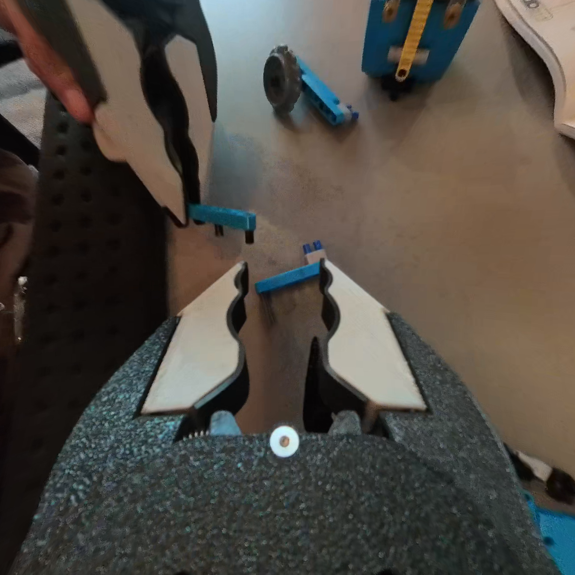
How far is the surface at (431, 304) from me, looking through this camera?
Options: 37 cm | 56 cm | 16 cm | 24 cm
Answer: 16 cm
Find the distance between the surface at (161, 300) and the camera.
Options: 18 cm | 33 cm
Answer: 18 cm
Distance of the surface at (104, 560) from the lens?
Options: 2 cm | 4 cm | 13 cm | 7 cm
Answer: 4 cm
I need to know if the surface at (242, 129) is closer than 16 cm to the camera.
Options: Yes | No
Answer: No
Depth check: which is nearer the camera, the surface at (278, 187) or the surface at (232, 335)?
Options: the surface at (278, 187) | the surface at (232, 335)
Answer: the surface at (232, 335)
